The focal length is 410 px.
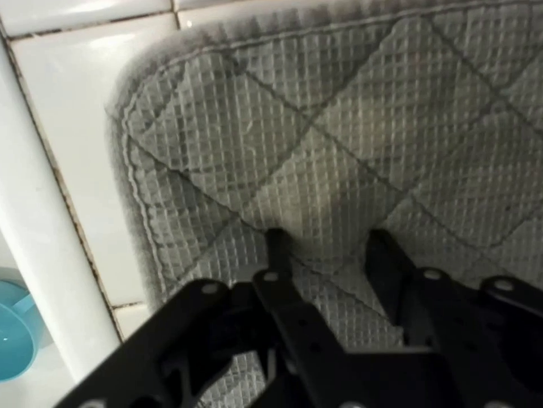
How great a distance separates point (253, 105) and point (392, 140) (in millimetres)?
49

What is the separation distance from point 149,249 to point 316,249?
0.211ft

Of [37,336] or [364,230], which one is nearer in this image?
[364,230]

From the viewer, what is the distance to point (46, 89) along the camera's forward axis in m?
0.136

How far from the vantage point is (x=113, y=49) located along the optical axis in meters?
0.134

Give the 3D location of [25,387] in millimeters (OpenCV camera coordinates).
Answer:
(-263, 196, 433)

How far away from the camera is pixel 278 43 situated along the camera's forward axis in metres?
0.129

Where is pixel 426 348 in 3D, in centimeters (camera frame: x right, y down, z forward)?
(3.8, 3.6, 10.4)

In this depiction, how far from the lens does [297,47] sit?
12.9 cm

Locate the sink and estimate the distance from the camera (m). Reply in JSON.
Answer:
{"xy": [24, 198], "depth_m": 0.150}

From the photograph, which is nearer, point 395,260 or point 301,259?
point 395,260

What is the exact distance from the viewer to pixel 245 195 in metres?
0.150

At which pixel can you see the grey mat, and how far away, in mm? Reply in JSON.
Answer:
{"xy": [354, 113], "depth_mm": 139}

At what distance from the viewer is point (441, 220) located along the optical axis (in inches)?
6.22

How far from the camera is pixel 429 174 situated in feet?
0.490

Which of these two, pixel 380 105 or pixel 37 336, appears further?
pixel 37 336

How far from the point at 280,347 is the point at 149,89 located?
0.089 m

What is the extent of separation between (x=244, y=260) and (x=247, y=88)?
0.066 metres

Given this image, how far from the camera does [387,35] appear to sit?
0.430 feet
